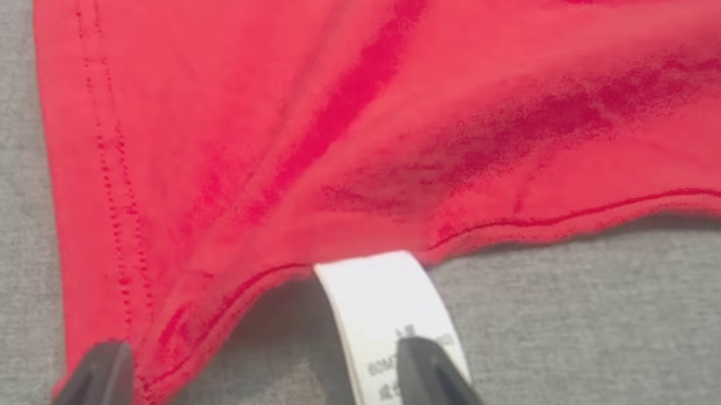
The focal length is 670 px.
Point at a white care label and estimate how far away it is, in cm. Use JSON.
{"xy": [378, 323], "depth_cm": 12.1}
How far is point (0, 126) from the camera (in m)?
0.169
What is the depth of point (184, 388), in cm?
13.3
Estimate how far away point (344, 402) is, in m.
0.131
